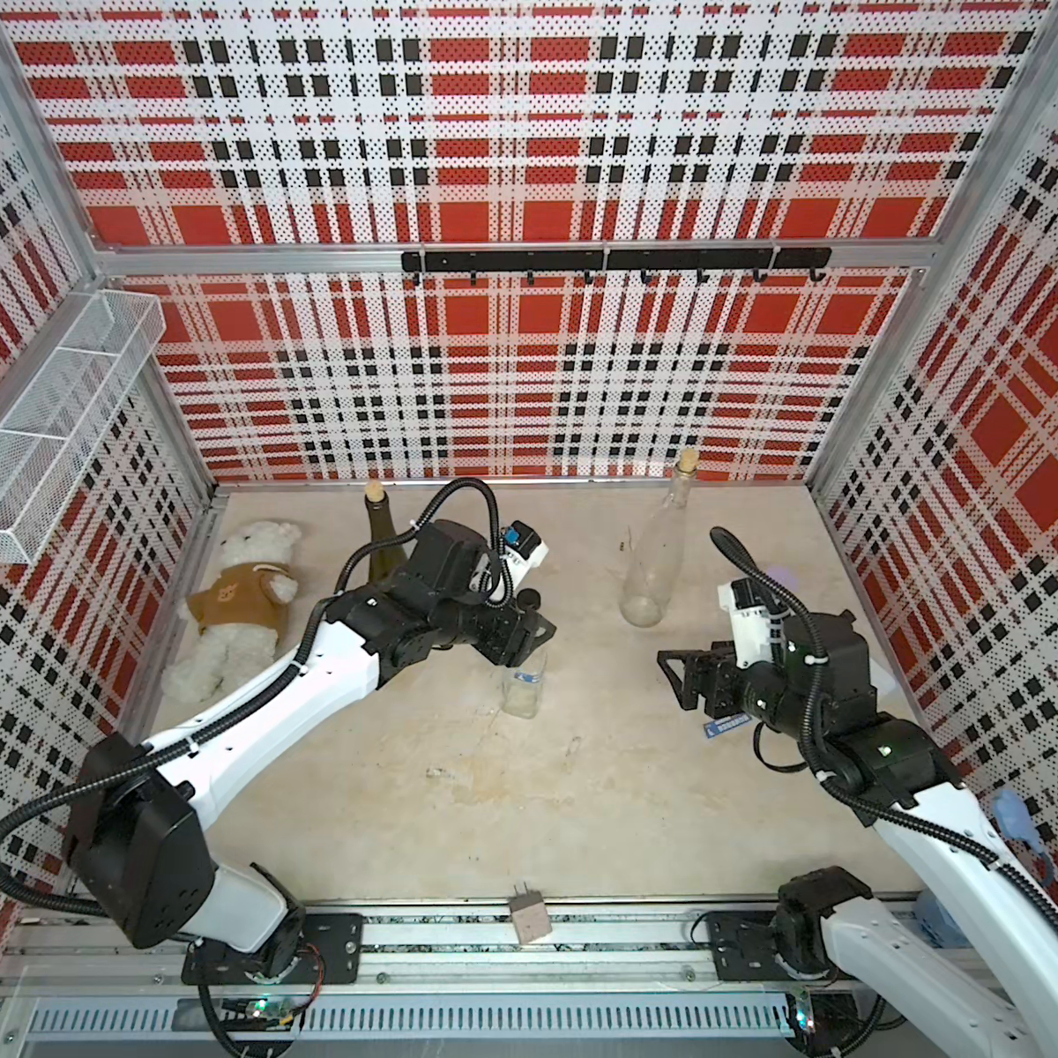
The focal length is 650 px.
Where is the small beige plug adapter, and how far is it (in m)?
(531, 919), 0.753 m
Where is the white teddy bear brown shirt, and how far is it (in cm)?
(238, 618), 97.2 cm
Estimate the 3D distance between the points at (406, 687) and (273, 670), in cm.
47.4
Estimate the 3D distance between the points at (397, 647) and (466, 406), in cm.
69.4
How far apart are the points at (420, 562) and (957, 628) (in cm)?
79.9
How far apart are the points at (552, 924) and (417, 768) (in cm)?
25.7
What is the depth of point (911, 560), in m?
1.014
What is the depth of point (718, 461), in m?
1.262
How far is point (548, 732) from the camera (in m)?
0.927
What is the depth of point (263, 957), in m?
0.645
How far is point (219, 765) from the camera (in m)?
0.444
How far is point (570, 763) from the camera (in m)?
0.896
